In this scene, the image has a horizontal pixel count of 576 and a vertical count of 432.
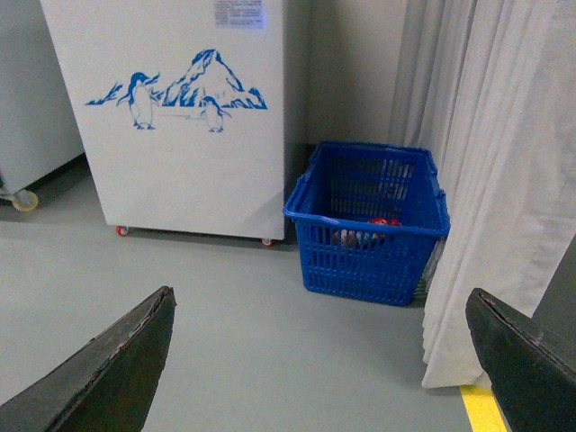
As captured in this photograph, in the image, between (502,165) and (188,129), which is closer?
(502,165)

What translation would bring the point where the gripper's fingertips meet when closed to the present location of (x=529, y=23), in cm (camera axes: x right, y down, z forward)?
(24.9, -23.2, 27.8)

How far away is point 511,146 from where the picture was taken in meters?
0.406

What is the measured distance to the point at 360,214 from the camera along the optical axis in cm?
107.3

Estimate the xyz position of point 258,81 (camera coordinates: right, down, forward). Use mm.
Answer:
(-61, -289, 743)

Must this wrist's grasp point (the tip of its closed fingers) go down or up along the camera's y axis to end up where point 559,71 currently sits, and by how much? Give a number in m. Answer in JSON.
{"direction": "up", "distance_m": 0.171}

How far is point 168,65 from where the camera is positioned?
2.454ft

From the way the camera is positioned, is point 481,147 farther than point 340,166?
No

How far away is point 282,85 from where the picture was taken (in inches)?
29.17

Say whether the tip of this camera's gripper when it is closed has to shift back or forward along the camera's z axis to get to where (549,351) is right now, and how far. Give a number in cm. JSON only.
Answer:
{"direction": "back", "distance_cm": 2.7}

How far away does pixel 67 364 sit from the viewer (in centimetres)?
6.9

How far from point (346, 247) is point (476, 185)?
348 mm

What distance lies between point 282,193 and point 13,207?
1004 millimetres

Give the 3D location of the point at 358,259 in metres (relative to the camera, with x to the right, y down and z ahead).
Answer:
(0.155, 0.087, 0.793)

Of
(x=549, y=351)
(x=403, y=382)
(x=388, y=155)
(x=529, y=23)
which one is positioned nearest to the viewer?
(x=549, y=351)

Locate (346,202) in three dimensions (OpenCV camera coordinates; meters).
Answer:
(0.174, -0.054, 1.066)

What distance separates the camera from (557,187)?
15.95 inches

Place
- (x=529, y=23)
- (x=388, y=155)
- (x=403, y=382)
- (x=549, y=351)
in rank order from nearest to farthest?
(x=549, y=351) → (x=529, y=23) → (x=403, y=382) → (x=388, y=155)

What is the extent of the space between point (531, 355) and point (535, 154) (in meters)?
0.405

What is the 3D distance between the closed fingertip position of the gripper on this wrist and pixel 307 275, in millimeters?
763

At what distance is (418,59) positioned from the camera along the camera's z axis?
0.872 meters

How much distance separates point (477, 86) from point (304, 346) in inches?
22.78

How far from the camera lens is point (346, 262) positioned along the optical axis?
807 millimetres

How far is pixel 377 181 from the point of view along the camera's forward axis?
1015 millimetres

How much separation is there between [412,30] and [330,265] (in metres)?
0.604

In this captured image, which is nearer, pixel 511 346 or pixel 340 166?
pixel 511 346

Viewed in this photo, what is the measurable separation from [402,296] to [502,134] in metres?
0.486
